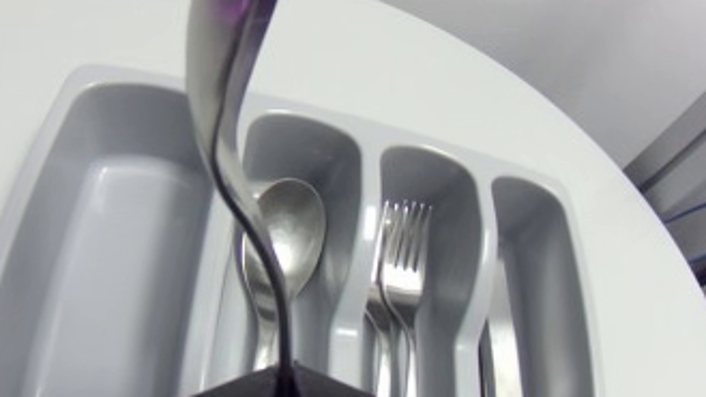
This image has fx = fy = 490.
how far apart the spot at 35,194 and the spoon @ 247,16
Answer in centimetres.
=> About 15.8cm
Depth reading at the spoon @ 247,16, in centimetres?
=> About 5.9cm
How far does the spot at 513,136 lie from the point of view of this shot, in centimetres?
=> About 39.6cm
Please tell me whether the spot at 116,174 or the spot at 638,331 is farther from the camera.
=> The spot at 638,331
